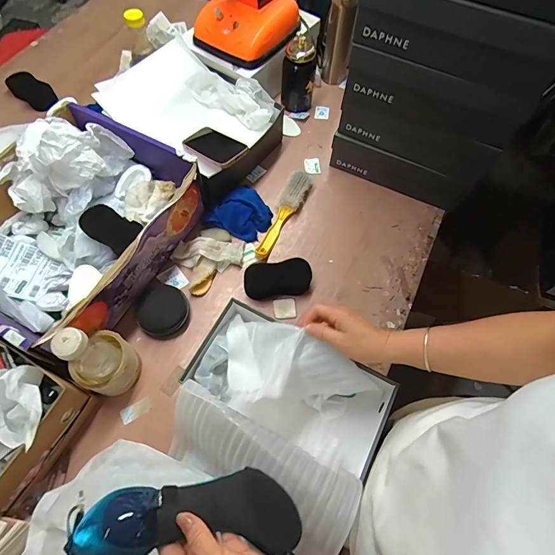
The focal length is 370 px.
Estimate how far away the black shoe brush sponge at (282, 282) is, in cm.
70.1
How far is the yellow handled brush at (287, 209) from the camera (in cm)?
77.1
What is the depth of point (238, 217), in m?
0.744
